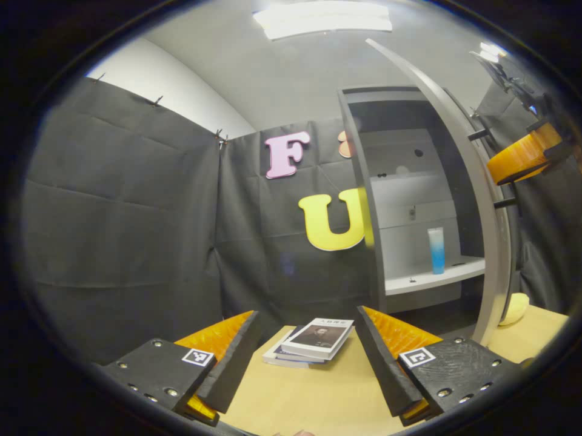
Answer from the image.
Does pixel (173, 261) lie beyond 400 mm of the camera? Yes
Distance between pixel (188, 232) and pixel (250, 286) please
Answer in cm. 49.5 cm
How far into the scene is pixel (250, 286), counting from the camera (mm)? 1048 mm
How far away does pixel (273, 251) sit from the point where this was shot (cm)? 105.7 cm
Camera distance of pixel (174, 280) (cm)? 77.1 cm
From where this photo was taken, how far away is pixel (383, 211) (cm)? 70.2 cm
